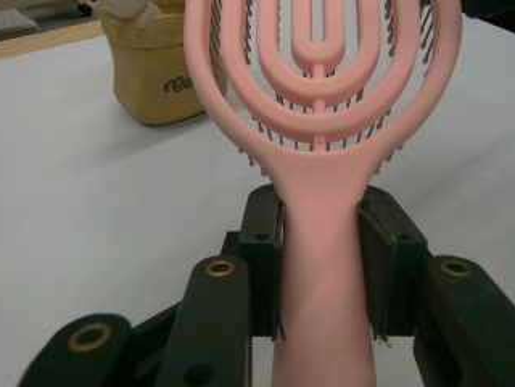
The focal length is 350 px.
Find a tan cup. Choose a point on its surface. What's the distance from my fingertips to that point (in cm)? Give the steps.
Where the fingertips would meet: at (310, 216), depth ≈ 11.4 cm
Tan cup: at (155, 92), depth ≈ 23.8 cm
Ahead = object depth − fingertip depth = 23.8 − 11.4 = 12.4 cm
Right of the fingertips ≈ -9.5 cm
Down from the fingertips ≈ -7.6 cm
Distance = √(ahead² + right² + down²) = √(12.4² + (-9.5)² + (-7.6)²) = 17.4 cm
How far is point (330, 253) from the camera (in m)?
0.077
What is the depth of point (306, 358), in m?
0.074
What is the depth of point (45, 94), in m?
0.287
